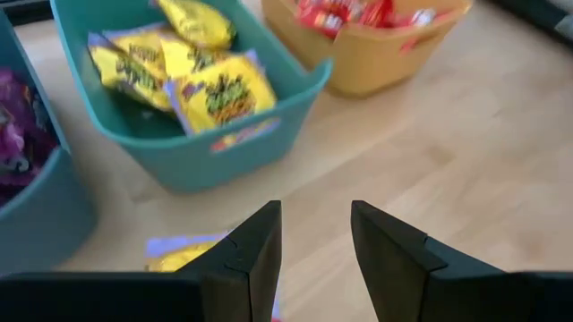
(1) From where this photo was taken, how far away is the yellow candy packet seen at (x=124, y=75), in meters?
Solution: Approx. 0.204 m.
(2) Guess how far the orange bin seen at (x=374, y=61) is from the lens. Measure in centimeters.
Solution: Approx. 23.5 cm.
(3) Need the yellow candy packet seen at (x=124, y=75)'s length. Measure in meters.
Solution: Approx. 0.074 m.
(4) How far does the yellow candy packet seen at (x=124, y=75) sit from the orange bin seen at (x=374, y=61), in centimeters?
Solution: Approx. 19.0 cm.
